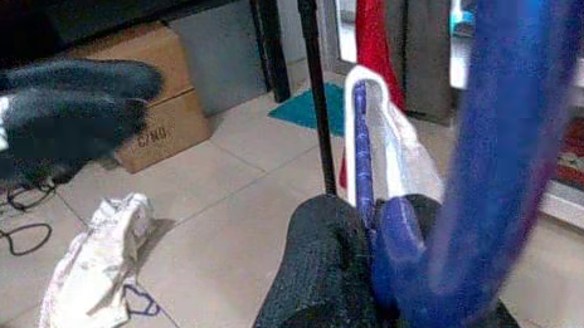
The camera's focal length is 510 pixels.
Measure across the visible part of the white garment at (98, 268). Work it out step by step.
True span ≈ 20.1 cm
Edge pixels: (62, 259), (135, 278)
Apparent span = sqrt((135 - 62)^2 + (278 - 259)^2) = 75 px
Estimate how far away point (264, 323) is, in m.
0.066
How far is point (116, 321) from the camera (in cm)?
121.8
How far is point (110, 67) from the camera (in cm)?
17.7
